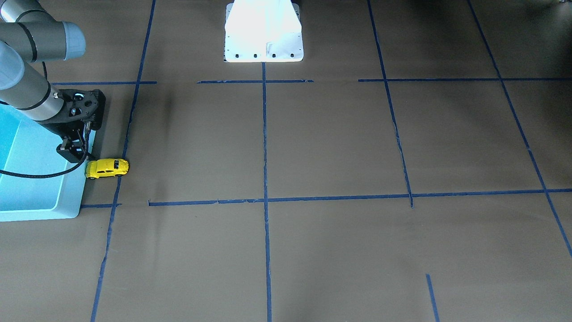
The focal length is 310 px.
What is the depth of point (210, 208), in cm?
81.8
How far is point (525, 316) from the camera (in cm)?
74.8
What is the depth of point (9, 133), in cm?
86.1
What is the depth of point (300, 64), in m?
1.030
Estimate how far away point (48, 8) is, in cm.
107.6
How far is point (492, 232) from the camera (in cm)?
82.3
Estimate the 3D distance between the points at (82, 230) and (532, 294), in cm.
113.9
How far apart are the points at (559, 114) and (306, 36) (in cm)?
86.5
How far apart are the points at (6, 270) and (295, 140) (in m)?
0.786
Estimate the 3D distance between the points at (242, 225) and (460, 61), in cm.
92.0
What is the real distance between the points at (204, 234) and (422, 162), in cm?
64.6
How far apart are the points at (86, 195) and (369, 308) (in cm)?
77.6
